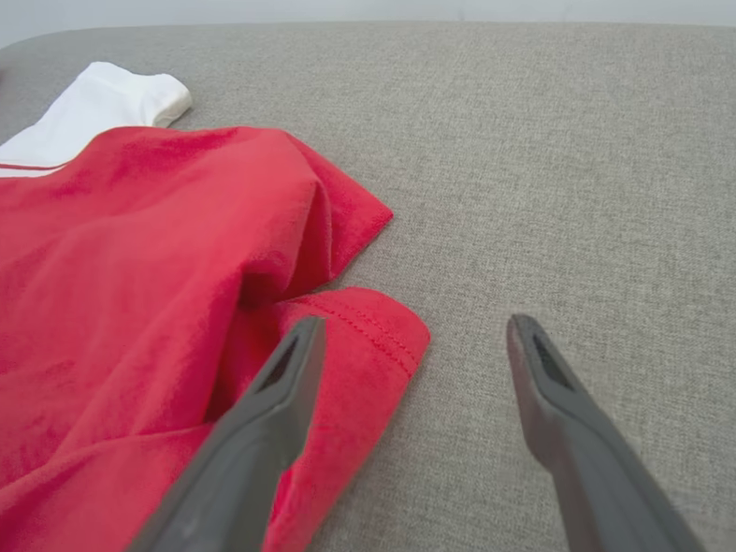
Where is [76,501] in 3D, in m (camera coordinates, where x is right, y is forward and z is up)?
(-0.077, 0.129, -0.060)

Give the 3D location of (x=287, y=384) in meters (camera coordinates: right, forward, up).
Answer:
(-0.015, 0.087, -0.020)

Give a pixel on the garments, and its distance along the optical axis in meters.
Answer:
(363, 332), 0.145 meters

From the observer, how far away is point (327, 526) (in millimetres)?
141

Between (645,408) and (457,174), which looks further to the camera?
(457,174)

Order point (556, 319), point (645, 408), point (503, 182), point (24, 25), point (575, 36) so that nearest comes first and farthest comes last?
point (645, 408) < point (556, 319) < point (503, 182) < point (575, 36) < point (24, 25)

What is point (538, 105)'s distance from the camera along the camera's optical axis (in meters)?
0.223

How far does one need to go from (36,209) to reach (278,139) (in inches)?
5.76

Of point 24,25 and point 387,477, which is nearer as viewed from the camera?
point 387,477

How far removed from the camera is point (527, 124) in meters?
0.216

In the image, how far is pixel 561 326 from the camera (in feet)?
0.502

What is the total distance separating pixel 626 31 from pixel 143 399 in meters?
0.311

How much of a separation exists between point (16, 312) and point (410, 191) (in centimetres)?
17.5

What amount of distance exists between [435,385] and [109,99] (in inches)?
10.75

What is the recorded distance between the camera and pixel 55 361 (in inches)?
7.45

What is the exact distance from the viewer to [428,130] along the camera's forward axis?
0.229 meters

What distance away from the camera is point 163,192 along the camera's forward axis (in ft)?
0.725

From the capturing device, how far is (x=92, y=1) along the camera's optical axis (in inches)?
24.38
